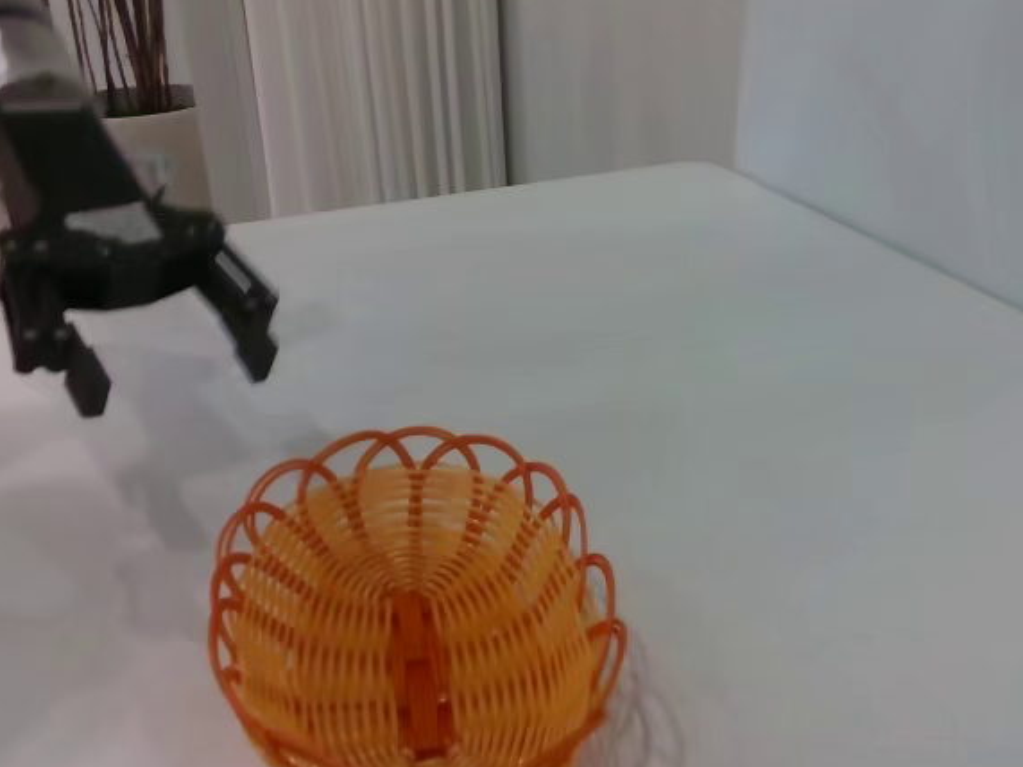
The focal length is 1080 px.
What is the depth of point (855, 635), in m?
0.378
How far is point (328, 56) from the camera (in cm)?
160.4
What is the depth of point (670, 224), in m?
0.796
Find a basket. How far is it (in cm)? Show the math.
Position in the image: (411, 624)
Edge pixels: (212, 605), (613, 605)
Apparent size = 613 - 212 = 401 px
Real size ~ 14.1 cm
Distance from the camera = focal length * real size / apparent size = 1080 * 14.1 / 401 = 38.0 cm
